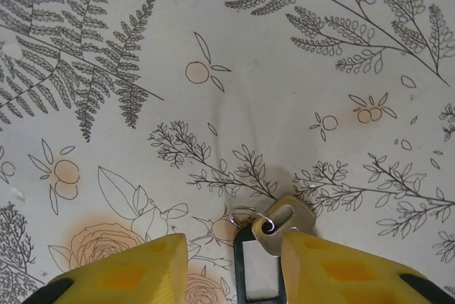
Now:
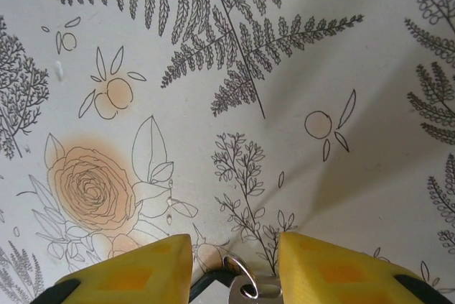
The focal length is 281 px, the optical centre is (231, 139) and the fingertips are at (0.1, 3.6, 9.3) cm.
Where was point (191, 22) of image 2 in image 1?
[68, 84]
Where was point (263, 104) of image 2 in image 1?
[154, 92]
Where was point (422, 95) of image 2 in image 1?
out of view
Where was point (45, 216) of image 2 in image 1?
out of view
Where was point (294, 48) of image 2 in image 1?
[138, 42]
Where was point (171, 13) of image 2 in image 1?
[51, 90]
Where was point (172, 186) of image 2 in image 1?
[155, 203]
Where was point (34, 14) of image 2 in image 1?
out of view
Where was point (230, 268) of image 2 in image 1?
[245, 224]
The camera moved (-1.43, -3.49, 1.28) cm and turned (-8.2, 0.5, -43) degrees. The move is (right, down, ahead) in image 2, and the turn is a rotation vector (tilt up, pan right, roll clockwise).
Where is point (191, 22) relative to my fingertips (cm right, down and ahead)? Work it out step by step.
Match in image 1: (68, 84)
Lens distortion: small
With the camera's turn undone = (68, 84) rotated by (8.2, -0.5, 43) degrees = (156, -63)
Disparity in y = -63 − 22 = -85 px
Pixels from centre = -63 − 139 = -202 px
Depth = (focal length × move down − pixels from centre × move ahead) ÷ disparity = (281 × (-3.49) − (-202) × 1.28) ÷ (-85) = (-980.69 − (-258.56)) ÷ (-85) = -722.13 ÷ (-85) = 8.5 cm
Right of the camera = (x − centre x) × depth ÷ focal length = (191 − 231) × 8.5 ÷ 281 = -1.2 cm
Down from the camera = (y − centre y) × depth ÷ focal length = (22 − 139) × 8.5 ÷ 281 = -3.5 cm
Offset = (right, down, depth) − fingertips = (-1.2, -3.5, 8.5) − (0.1, 3.6, 9.3) = (-1.3, -7.1, -0.8) cm
Is that point where the fingertips would close? no
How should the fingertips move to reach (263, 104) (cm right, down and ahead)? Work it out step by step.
Match in image 1: (154, 92)
Lens distortion: small
With the camera's turn undone = (154, 92) rotated by (8.2, -0.5, 43) degrees = (218, 9)
Disparity in y = 9 − 104 = -95 px
Pixels from centre = 9 − 139 = -130 px
Depth = (focal length × move down − pixels from centre × move ahead) ÷ disparity = (281 × (-3.49) − (-130) × 1.28) ÷ (-95) = (-980.69 − (-166.4)) ÷ (-95) = -814.29 ÷ (-95) = 8.6 cm
Right of the camera = (x − centre x) × depth ÷ focal length = (263 − 231) × 8.6 ÷ 281 = 1.0 cm
Down from the camera = (y − centre y) × depth ÷ focal length = (104 − 139) × 8.6 ÷ 281 = -1.1 cm
Offset = (right, down, depth) − fingertips = (1.0, -1.1, 8.6) − (0.1, 3.6, 9.3) = (0.9, -4.7, -0.7) cm
Is that point where the fingertips would close? no
